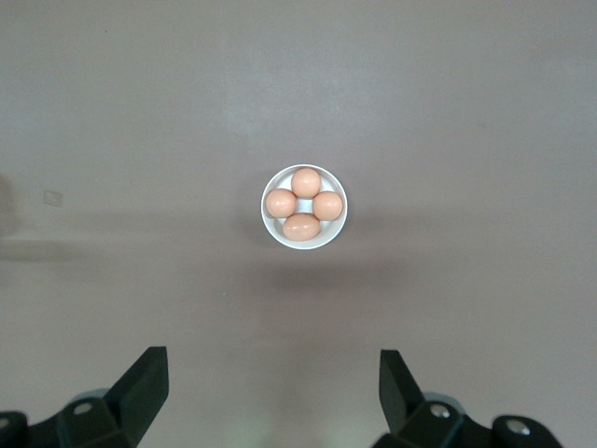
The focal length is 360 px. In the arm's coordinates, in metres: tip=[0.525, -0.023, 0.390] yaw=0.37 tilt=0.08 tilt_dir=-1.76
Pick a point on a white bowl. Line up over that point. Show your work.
White bowl: pixel (281, 181)
Where the gripper would land: (300, 222)
Offset right in the image ≈ -0.029 m
Offset up in the image ≈ 0.056 m
Image right, in the arm's axes = (cos(yaw), sin(yaw)) = (cos(0.37), sin(0.37)) = (0.932, 0.362)
Image up, in the arm's axes = (-sin(yaw), cos(yaw)) = (-0.362, 0.932)
Move = offset right × image right + offset up × image up = -0.029 × (0.932, 0.362) + 0.056 × (-0.362, 0.932) = (-0.047, 0.042) m
Goal = tip + move = (0.525, -0.023) + (-0.047, 0.042) = (0.478, 0.019) m
Distance to move = √((-0.047)² + 0.042²) = 0.063 m
Already lined up (within 0.02 m)? 0.063 ≥ 0.02, so no
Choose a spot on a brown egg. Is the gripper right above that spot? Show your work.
Brown egg: pixel (301, 228)
Where the gripper would land: (300, 222)
Offset right in the image ≈ 0.002 m
Offset up in the image ≈ -0.007 m
Image right, in the arm's axes = (cos(yaw), sin(yaw)) = (cos(0.37), sin(0.37)) = (0.932, 0.362)
Image up, in the arm's axes = (-sin(yaw), cos(yaw)) = (-0.362, 0.932)
Move = offset right × image right + offset up × image up = 0.002 × (0.932, 0.362) + (-0.007) × (-0.362, 0.932) = (0.004, -0.006) m
Goal = tip + move = (0.525, -0.023) + (0.004, -0.006) = (0.529, -0.029) m
Distance to move = √(0.004² + (-0.006)²) = 0.007 m
Lined up (within 0.02 m)? 0.007 < 0.02, so yes
